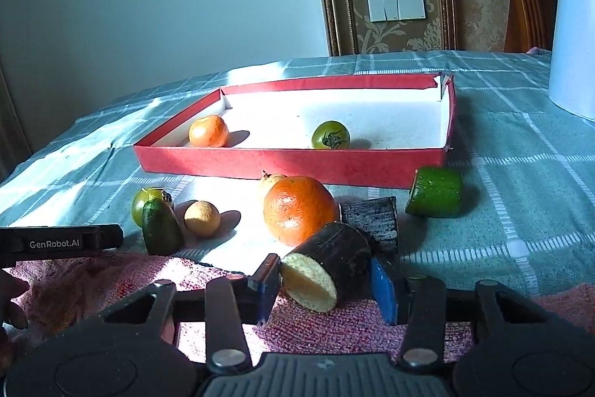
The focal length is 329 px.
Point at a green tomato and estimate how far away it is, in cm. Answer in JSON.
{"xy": [330, 134], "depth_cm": 26.7}
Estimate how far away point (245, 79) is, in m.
0.613
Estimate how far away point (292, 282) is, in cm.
14.7
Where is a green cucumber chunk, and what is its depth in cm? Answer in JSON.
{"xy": [436, 192], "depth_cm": 19.5}
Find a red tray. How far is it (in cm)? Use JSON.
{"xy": [285, 160], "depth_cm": 25.0}
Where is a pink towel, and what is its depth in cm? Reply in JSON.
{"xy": [329, 325], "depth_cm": 14.0}
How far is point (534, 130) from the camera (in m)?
0.293
